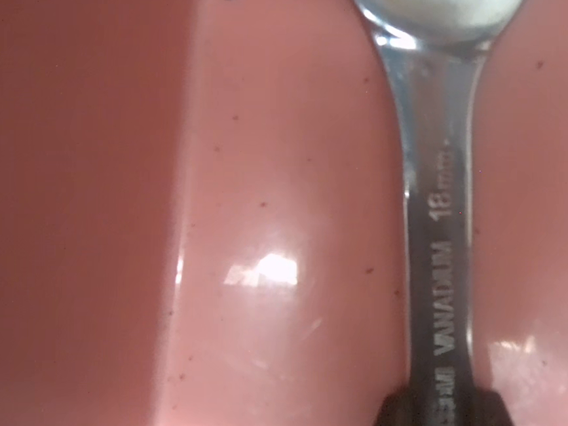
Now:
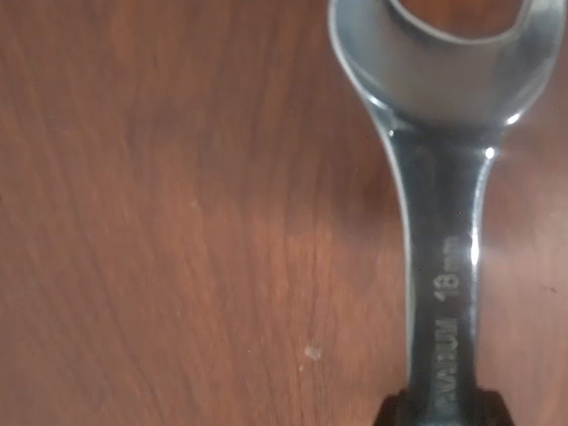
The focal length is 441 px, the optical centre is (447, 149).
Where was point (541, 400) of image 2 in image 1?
out of view
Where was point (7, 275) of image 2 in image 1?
out of view
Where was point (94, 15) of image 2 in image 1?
out of view
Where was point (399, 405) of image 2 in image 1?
on the gripper
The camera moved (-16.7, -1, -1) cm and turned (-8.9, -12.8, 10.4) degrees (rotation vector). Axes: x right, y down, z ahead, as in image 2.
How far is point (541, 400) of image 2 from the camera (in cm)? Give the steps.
Same point in image 1: out of view, so can't triangulate
Estimated depth ~ 14.3 cm
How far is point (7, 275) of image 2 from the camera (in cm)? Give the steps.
Same point in image 1: out of view, so can't triangulate
Estimated depth ~ 14.0 cm
